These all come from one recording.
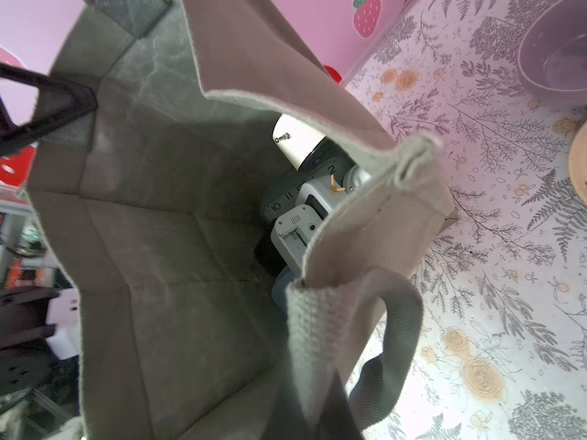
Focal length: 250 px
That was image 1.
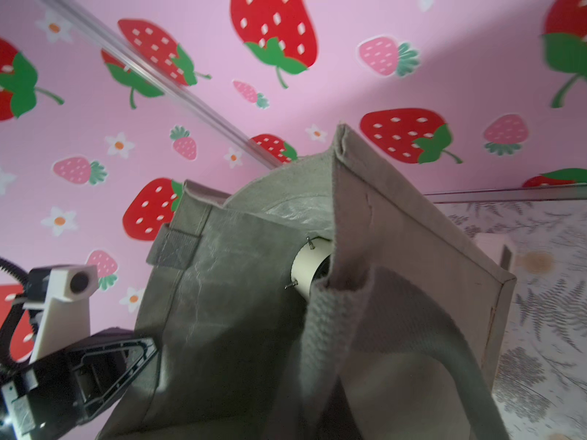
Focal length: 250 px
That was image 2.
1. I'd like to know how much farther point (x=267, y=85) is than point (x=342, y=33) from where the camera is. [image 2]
My estimate is 0.186 metres.
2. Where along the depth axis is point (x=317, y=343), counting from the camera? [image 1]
It's 0.068 metres away.
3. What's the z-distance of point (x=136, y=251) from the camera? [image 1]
I'd say 0.212 metres.
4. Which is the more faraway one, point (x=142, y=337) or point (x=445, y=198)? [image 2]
point (x=445, y=198)
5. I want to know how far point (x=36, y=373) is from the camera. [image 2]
Its depth is about 0.224 metres.
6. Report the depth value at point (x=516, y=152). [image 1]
About 0.292 metres from the camera.
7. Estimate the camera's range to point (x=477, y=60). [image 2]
Somewhere near 0.318 metres.
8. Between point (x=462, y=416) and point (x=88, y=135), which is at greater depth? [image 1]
I think point (x=462, y=416).
